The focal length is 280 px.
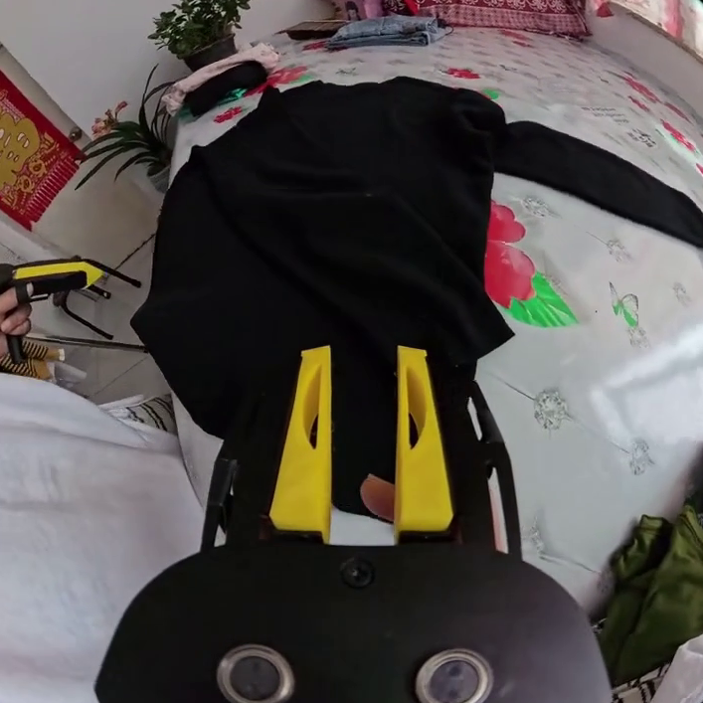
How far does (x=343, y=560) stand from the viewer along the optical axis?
45mm

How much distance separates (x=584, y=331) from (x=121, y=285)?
2.433 metres

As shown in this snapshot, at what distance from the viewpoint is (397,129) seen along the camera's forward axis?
332 mm

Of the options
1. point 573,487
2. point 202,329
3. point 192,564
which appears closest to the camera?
point 192,564

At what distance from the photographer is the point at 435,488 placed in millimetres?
64

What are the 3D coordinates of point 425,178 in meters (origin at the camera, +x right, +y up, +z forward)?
(0.091, 0.210, 0.296)

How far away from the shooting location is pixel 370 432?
0.727 feet

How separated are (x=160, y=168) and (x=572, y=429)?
1735 millimetres

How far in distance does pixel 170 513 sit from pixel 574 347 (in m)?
0.414

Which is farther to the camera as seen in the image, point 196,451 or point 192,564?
point 196,451

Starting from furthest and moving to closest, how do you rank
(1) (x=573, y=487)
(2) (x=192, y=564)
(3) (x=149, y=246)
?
(3) (x=149, y=246) → (1) (x=573, y=487) → (2) (x=192, y=564)

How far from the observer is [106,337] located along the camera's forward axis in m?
1.474

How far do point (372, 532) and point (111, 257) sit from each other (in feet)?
7.927

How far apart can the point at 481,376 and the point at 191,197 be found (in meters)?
0.469

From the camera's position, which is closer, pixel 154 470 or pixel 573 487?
pixel 573 487

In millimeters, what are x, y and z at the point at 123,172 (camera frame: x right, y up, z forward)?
(-1184, 943, 973)

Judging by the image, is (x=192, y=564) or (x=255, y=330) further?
(x=255, y=330)

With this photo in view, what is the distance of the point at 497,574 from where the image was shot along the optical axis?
1.59 inches

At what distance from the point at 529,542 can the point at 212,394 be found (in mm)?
327

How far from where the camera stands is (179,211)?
35.3 cm

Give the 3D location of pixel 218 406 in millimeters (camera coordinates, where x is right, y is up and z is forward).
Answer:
(-133, -55, 257)

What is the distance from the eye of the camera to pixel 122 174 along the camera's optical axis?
3.271 feet

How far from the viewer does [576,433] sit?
0.194 m
